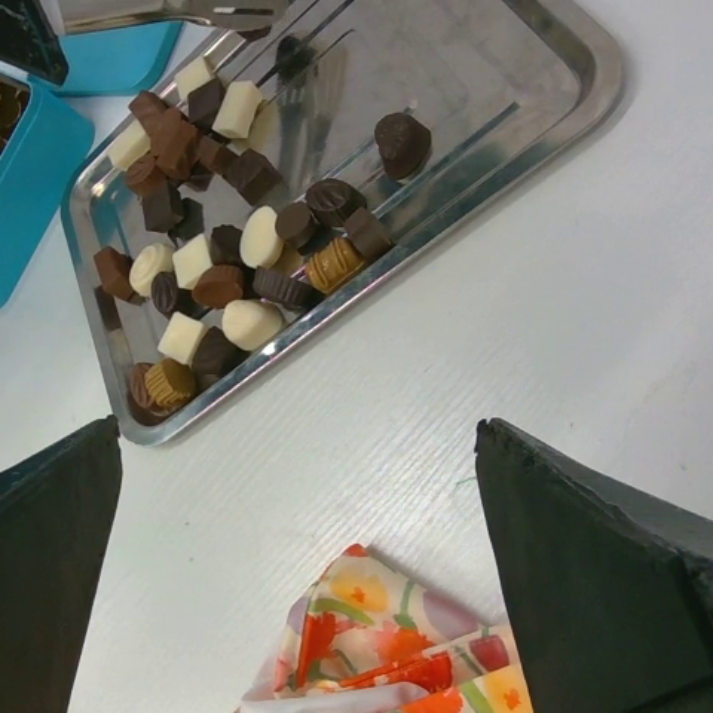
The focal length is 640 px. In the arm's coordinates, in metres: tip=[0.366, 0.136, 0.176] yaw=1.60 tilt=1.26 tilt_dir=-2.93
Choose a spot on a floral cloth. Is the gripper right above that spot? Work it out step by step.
Floral cloth: pixel (378, 632)
Spot straight below the gripper: (490, 499)
Error right in the picture: about -0.051 m
Error up in the picture: about -0.056 m
Picture right, in the arm's axes = (cos(yaw), sin(yaw)) = (cos(1.60), sin(1.60)) = (-0.029, 1.000)
Picture up, in the arm's axes = (-sin(yaw), cos(yaw)) = (-1.000, -0.029)
Move = error right * picture right + error up * picture up = -0.051 * (-0.029, 1.000) + (-0.056) * (-1.000, -0.029) = (0.057, -0.049) m
Target = tip + move = (0.366, 0.136) + (0.057, -0.049) = (0.423, 0.087) m
Length of the move = sqrt(0.057^2 + (-0.049)^2) = 0.075 m
Lined up (within 0.02 m)? 0.075 >= 0.02, so no
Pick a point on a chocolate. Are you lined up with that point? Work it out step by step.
Chocolate: pixel (404, 137)
Spot straight below the gripper: (490, 499)
Error right in the picture: about -0.022 m
Error up in the picture: about 0.192 m
Picture right, in the arm's axes = (cos(yaw), sin(yaw)) = (cos(1.60), sin(1.60)) = (-0.029, 1.000)
Picture up, in the arm's axes = (-sin(yaw), cos(yaw)) = (-1.000, -0.029)
Move = error right * picture right + error up * picture up = -0.022 * (-0.029, 1.000) + 0.192 * (-1.000, -0.029) = (-0.191, -0.028) m
Target = tip + move = (0.366, 0.136) + (-0.191, -0.028) = (0.175, 0.108) m
Length of the move = sqrt((-0.191)^2 + (-0.028)^2) = 0.193 m
Lined up (within 0.02 m)? 0.193 >= 0.02, so no
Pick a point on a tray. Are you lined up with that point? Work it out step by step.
Tray: pixel (501, 67)
Spot straight below the gripper: (490, 499)
Error right in the picture: about 0.030 m
Error up in the picture: about 0.225 m
Picture right, in the arm's axes = (cos(yaw), sin(yaw)) = (cos(1.60), sin(1.60)) = (-0.029, 1.000)
Picture up, in the arm's axes = (-sin(yaw), cos(yaw)) = (-1.000, -0.029)
Move = error right * picture right + error up * picture up = 0.030 * (-0.029, 1.000) + 0.225 * (-1.000, -0.029) = (-0.226, 0.023) m
Target = tip + move = (0.366, 0.136) + (-0.226, 0.023) = (0.140, 0.159) m
Length of the move = sqrt((-0.226)^2 + 0.023^2) = 0.227 m
Lined up (within 0.02 m)? 0.227 >= 0.02, so no
